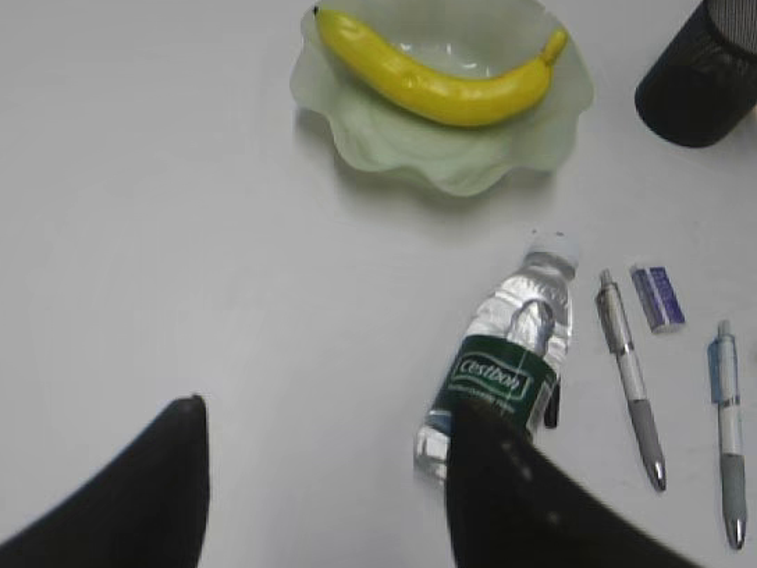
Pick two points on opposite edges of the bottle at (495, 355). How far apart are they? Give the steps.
Physical span ≈ 5.9 cm
Opposite edges: (462, 339), (556, 384)
Apparent span = √((556 - 462)² + (384 - 339)²) = 104 px
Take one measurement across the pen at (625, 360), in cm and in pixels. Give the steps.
Physical span ≈ 14.3 cm
Opposite edges: (600, 274), (662, 488)
Apparent span = √((662 - 600)² + (488 - 274)²) = 223 px
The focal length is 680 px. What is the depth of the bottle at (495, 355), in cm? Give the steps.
Distance = focal length × physical span / apparent span = 680 × 5.9 / 104 = 38.6 cm
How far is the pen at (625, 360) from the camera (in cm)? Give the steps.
Distance = focal length × physical span / apparent span = 680 × 14.3 / 223 = 43.6 cm
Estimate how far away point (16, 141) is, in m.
0.50
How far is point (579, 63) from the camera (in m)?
0.50
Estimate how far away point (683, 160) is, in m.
0.53
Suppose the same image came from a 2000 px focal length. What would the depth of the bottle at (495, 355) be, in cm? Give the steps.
Distance = focal length × physical span / apparent span = 2000 × 5.9 / 104 = 113.5 cm
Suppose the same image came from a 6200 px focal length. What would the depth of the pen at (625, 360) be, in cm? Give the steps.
Distance = focal length × physical span / apparent span = 6200 × 14.3 / 223 = 397.6 cm
